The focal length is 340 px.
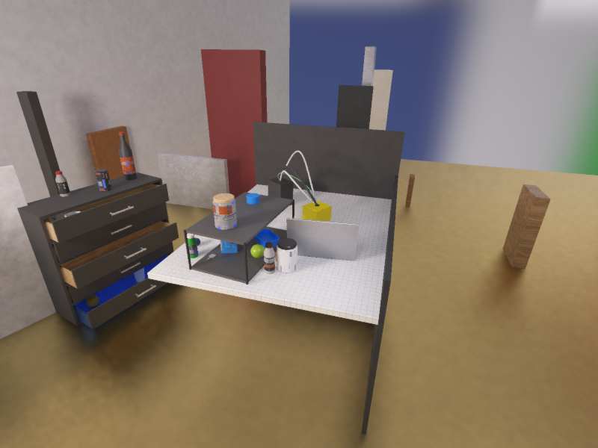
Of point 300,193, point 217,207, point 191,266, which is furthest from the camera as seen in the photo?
point 300,193

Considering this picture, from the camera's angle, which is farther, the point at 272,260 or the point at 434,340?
the point at 434,340

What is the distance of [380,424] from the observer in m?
1.463

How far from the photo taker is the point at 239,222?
1412 mm

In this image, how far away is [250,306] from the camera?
2.154 meters

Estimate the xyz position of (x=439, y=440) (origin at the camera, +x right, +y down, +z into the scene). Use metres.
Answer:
(0.587, 0.902, 1.406)

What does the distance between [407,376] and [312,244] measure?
2.804 ft

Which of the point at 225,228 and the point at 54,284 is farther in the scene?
the point at 54,284

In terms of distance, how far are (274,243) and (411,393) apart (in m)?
0.964

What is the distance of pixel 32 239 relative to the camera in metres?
1.824

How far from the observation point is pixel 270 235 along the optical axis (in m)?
1.682

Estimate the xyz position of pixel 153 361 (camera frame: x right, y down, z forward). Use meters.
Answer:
(-0.753, 0.714, 1.748)

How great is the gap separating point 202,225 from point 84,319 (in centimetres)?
113.8

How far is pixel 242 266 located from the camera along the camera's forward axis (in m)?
1.427

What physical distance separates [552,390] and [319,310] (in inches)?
51.56

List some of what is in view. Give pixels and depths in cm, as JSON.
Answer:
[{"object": "bottle", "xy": [192, 246], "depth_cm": 147.6}, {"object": "tray", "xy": [267, 237], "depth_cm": 166.0}, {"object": "jar", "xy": [287, 255], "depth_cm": 136.7}]

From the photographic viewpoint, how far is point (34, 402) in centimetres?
153.3

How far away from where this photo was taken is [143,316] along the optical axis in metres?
2.057
